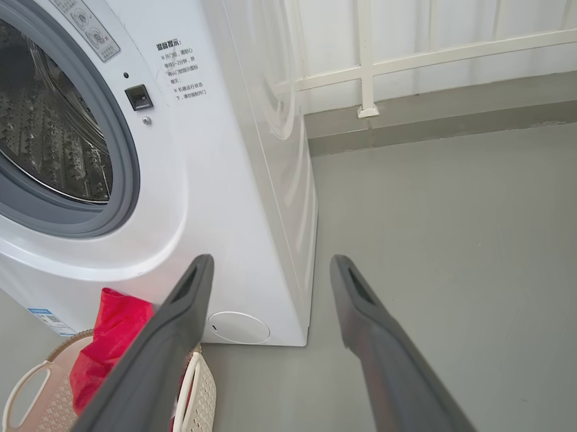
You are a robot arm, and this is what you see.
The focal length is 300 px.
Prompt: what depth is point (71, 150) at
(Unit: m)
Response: 0.573 m

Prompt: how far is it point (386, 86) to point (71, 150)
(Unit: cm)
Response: 103.5 cm

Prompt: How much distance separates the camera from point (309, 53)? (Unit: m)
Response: 1.014 m

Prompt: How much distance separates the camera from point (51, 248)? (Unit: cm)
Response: 43.8 cm

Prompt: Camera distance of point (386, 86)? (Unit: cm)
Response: 111.1 cm

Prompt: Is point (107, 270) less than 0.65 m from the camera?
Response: Yes

